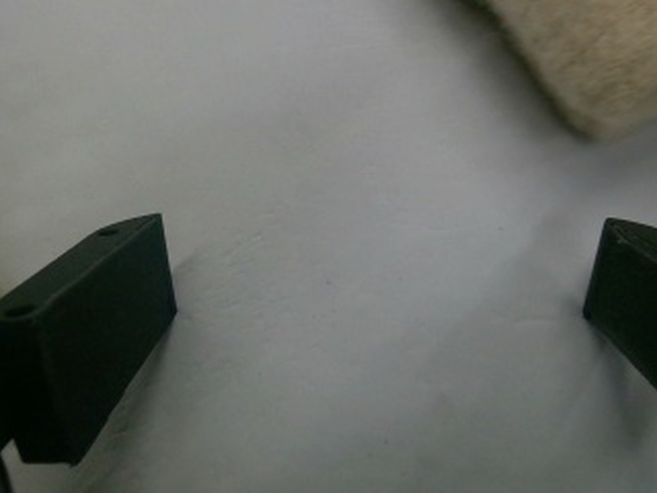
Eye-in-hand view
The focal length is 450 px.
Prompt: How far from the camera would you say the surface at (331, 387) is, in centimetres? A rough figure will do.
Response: 9

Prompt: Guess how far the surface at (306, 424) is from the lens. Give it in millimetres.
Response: 89

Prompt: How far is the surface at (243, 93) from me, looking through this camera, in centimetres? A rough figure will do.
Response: 12

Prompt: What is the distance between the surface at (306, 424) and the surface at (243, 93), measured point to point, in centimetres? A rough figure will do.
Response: 9

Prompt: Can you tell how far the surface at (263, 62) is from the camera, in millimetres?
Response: 129

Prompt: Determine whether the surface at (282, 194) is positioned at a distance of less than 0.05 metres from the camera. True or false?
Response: False.

